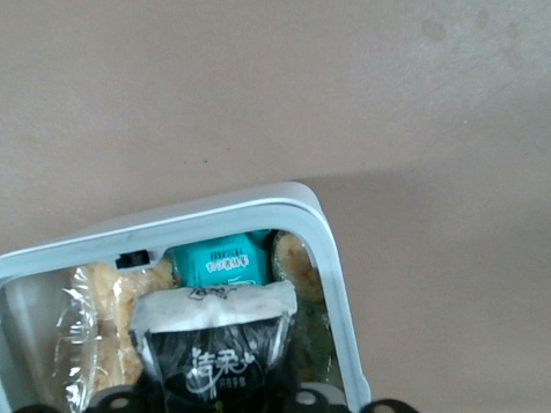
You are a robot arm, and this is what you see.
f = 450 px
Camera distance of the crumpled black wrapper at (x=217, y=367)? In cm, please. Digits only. 14.1
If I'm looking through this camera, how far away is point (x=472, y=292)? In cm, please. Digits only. 27.6
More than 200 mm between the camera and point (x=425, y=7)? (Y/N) Y.
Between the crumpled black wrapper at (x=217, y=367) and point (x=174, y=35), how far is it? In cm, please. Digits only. 20.3
